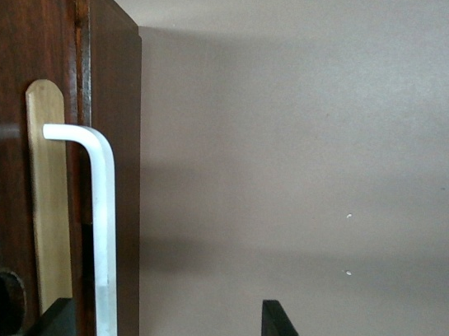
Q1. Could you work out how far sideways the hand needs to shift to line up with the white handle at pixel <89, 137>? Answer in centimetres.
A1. 3.7 centimetres left

